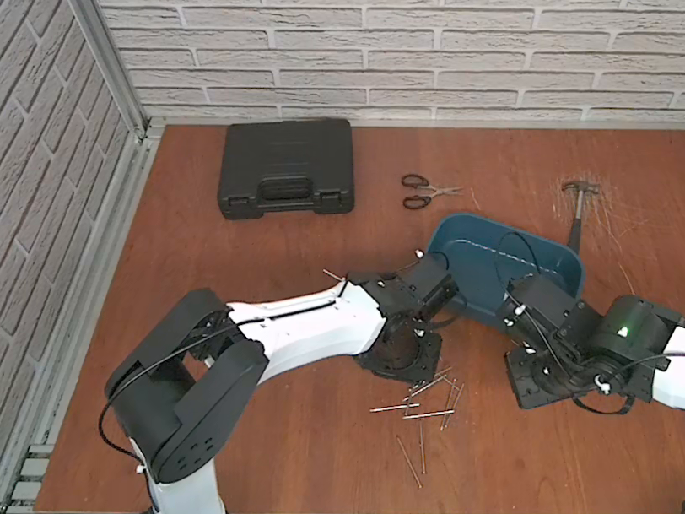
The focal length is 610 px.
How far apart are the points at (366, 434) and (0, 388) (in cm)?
51.5
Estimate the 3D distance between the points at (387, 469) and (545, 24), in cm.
77.2
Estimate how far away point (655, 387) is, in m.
0.53
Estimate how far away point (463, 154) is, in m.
1.19
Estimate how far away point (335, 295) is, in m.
0.62
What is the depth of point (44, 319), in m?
0.96
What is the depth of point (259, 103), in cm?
123.7
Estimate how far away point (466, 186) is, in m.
1.13
